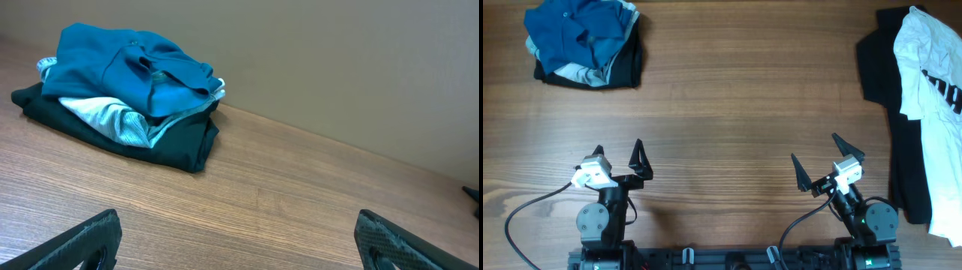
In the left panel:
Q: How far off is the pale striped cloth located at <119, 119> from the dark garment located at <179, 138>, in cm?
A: 8.7 centimetres
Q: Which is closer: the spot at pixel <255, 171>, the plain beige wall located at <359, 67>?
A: the spot at pixel <255, 171>
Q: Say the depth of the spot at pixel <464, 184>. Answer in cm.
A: 71.0 centimetres
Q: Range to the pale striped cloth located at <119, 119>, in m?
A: 0.324 metres
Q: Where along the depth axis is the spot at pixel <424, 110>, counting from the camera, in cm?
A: 61.0 centimetres
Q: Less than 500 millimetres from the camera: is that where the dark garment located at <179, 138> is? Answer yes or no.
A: yes
